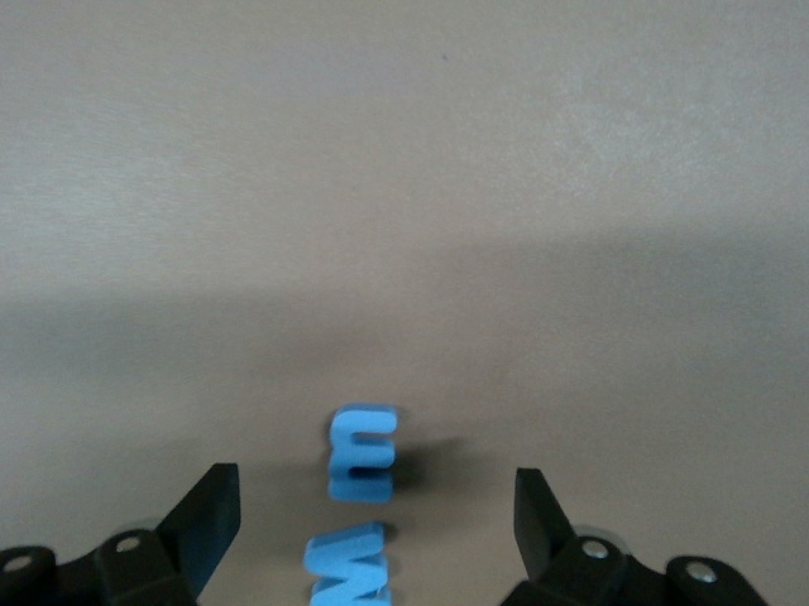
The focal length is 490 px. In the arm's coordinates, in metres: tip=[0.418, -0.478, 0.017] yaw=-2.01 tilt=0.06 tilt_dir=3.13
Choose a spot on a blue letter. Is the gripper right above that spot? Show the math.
Blue letter: pixel (360, 461)
Spot straight below the gripper: (379, 468)
Error right in the image: about -0.006 m
Error up in the image: about 0.004 m
Image right, in the arm's axes = (cos(yaw), sin(yaw)) = (cos(-2.01), sin(-2.01)) = (-0.425, -0.905)
Image up, in the arm's axes = (-sin(yaw), cos(yaw)) = (0.905, -0.425)
Move = error right * image right + error up * image up = -0.006 * (-0.425, -0.905) + 0.004 * (0.905, -0.425) = (0.006, 0.004) m
New position = tip + move = (0.418, -0.478) + (0.006, 0.004) = (0.424, -0.474) m
Distance to move = sqrt(0.006^2 + 0.004^2) = 0.007 m
Lined up (within 0.02 m)? 0.007 < 0.02, so yes
